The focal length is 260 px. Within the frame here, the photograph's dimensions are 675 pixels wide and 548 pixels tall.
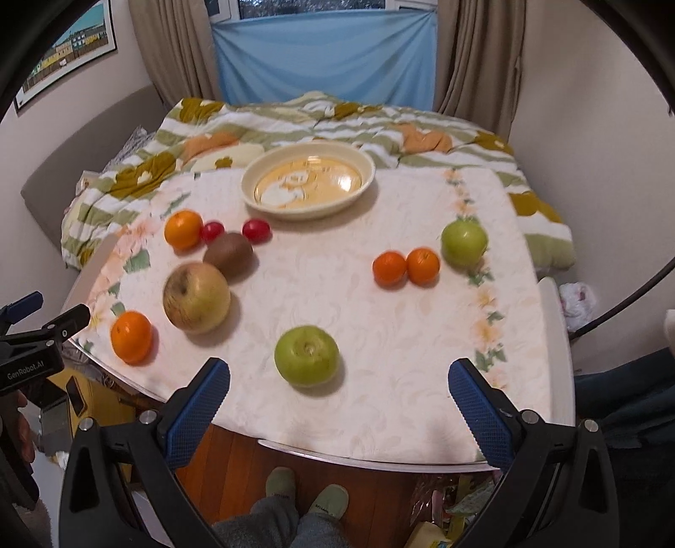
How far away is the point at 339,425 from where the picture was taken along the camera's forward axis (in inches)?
7.54

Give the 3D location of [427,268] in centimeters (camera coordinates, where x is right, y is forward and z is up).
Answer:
(9.0, 24.8, 1.9)

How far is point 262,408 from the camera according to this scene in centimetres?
20.1

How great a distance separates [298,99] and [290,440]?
1.425m

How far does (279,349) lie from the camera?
192 mm

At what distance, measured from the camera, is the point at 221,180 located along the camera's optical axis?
0.408m

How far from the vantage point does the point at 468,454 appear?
164 millimetres

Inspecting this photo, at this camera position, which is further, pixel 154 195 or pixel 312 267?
pixel 154 195

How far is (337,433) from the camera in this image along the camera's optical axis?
0.188 metres

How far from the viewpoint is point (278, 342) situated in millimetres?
195

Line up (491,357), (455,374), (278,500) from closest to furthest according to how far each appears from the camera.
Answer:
(455,374)
(491,357)
(278,500)

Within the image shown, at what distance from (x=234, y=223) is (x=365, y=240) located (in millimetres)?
184

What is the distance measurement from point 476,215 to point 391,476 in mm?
855

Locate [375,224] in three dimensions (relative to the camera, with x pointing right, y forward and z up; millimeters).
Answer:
(47, 319, 80)

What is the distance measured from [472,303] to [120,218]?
3.545 ft

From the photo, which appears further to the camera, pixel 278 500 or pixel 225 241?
pixel 278 500

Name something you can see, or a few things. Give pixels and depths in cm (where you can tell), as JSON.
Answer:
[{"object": "table", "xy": [380, 337], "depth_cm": 23.7}, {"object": "big apple", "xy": [197, 303], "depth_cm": 20.4}, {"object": "kiwi", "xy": [229, 256], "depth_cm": 25.9}, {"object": "cream plate", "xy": [253, 202]}, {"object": "flowered quilt", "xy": [422, 122], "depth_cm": 93.5}, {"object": "green apple", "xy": [306, 355], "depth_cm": 18.5}]

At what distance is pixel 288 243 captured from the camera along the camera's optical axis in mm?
307
